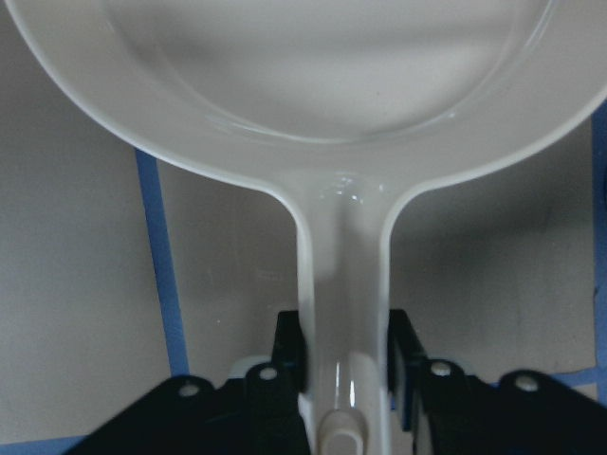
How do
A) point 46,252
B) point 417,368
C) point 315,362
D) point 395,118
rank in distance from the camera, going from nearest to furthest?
point 417,368
point 315,362
point 395,118
point 46,252

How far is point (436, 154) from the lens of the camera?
166mm

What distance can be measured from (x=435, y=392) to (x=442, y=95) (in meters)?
0.134

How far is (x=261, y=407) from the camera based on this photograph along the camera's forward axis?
9.5 centimetres

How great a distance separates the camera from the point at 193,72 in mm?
182

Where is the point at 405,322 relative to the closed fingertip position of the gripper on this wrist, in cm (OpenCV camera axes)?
(1.9, -0.7, -1.5)

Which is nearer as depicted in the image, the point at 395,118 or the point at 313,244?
the point at 313,244

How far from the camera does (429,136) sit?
185 mm

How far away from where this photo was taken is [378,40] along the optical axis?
18.6 centimetres

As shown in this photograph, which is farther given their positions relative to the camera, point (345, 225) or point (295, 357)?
point (345, 225)

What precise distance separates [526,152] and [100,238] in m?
0.199

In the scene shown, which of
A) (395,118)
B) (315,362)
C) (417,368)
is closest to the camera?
(417,368)

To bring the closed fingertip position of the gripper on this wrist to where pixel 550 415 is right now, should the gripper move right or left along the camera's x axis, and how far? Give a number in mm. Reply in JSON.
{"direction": "right", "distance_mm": 40}

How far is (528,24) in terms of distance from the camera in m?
0.187

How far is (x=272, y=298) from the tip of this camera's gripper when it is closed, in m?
0.084

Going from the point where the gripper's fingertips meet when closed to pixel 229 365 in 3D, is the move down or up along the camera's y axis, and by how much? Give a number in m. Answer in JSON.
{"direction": "down", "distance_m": 0.037}

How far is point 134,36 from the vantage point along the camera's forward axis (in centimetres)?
17.5

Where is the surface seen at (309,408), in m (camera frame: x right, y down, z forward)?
(-0.001, 0.058, 0.141)

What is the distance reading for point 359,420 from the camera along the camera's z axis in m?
0.140

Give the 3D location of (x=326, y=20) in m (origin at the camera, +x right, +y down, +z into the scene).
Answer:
(0.006, -0.085, 0.184)

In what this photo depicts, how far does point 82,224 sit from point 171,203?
46mm

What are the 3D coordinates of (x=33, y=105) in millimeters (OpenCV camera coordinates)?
(-137, -59, 217)

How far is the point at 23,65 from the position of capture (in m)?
0.215

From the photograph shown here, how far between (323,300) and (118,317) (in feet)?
0.461

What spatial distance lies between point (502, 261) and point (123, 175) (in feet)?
0.672

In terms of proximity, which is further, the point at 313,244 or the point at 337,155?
the point at 337,155

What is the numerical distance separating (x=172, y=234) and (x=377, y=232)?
12.6cm
